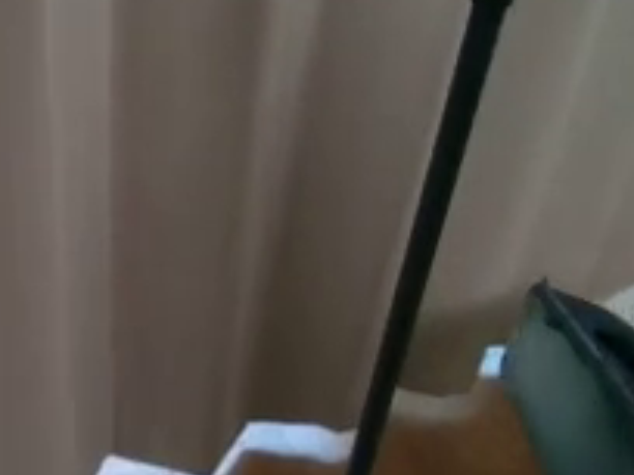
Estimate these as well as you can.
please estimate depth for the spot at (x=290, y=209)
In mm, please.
1150 mm from the camera.
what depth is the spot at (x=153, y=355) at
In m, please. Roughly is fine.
It's roughly 1.15 m from the lens.
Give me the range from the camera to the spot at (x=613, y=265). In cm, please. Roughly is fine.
158 cm or so.
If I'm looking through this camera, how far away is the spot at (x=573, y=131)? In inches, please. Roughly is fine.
51 in.
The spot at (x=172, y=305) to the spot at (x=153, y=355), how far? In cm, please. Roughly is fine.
About 8 cm.
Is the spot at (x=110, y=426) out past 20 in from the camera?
yes
